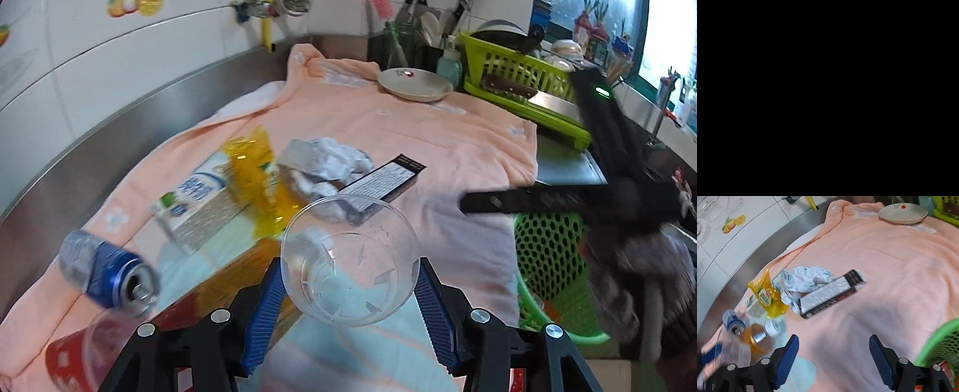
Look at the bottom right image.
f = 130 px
Measure how far the wrapper seen at <767, 294> and the black box seen at <831, 294> are from each other. Answer in a sentence.
Answer:
They're about 0.137 m apart.
Estimate the physical length of the black box seen at <831, 294> from the picture. Tell me briefly.
Answer:
Approximately 0.129 m.
Quick one: depth of the black box seen at <831, 294>? Tell me briefly.
Answer:
0.220 m from the camera.
